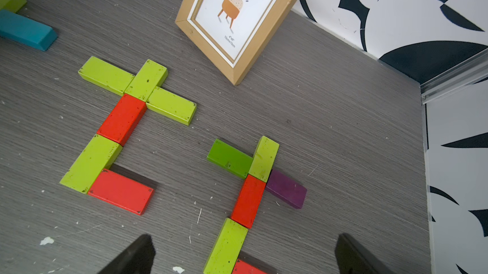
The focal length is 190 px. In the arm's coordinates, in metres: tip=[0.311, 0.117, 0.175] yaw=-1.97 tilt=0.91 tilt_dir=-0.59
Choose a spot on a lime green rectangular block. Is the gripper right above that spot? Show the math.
Lime green rectangular block: pixel (228, 243)
Where the gripper would land: (219, 232)
Error right in the picture ≈ 0.012 m
Error up in the picture ≈ -0.010 m
Picture right, in the arm's axes = (cos(yaw), sin(yaw)) = (cos(-1.97), sin(-1.97)) = (-0.389, -0.921)
Picture up, in the arm's axes = (-sin(yaw), cos(yaw)) = (0.921, -0.389)
Move = error right × picture right + error up × picture up = 0.012 × (-0.389, -0.921) + (-0.010) × (0.921, -0.389) = (-0.014, -0.007) m
Target = tip + move = (0.311, 0.117) + (-0.014, -0.007) = (0.297, 0.110) m
Length of the move = √((-0.014)² + (-0.007)²) = 0.016 m
Lined up (within 0.02 m)? 0.016 < 0.02, so yes
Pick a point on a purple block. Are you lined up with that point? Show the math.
Purple block: pixel (281, 186)
Where the gripper would land: (219, 232)
Error right in the picture ≈ 0.083 m
Error up in the picture ≈ 0.055 m
Picture right, in the arm's axes = (cos(yaw), sin(yaw)) = (cos(-1.97), sin(-1.97)) = (-0.389, -0.921)
Picture up, in the arm's axes = (-sin(yaw), cos(yaw)) = (0.921, -0.389)
Move = error right × picture right + error up × picture up = 0.083 × (-0.389, -0.921) + 0.055 × (0.921, -0.389) = (0.018, -0.098) m
Target = tip + move = (0.311, 0.117) + (0.018, -0.098) = (0.329, 0.019) m
Length of the move = √(0.018² + (-0.098)²) = 0.100 m
Lined up (within 0.02 m)? 0.100 ≥ 0.02, so no
